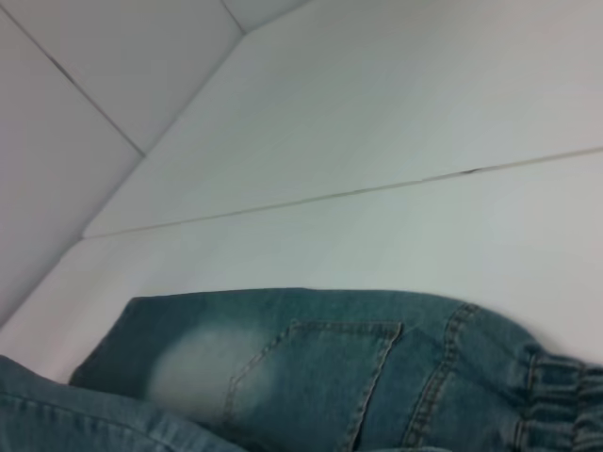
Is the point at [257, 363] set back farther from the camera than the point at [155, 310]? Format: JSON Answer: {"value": false}
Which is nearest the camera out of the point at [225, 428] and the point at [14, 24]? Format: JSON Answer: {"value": "point at [225, 428]"}
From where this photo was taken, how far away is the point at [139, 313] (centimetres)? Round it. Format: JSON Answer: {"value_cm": 61}
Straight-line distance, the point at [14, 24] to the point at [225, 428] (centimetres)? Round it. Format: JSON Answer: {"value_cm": 76}
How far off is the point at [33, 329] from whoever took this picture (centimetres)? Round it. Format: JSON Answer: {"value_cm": 77}
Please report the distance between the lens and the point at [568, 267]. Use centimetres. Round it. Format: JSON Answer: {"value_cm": 34}
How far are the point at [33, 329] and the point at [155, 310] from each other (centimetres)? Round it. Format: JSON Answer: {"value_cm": 28}
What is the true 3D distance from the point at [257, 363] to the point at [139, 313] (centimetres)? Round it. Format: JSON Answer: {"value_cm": 22}
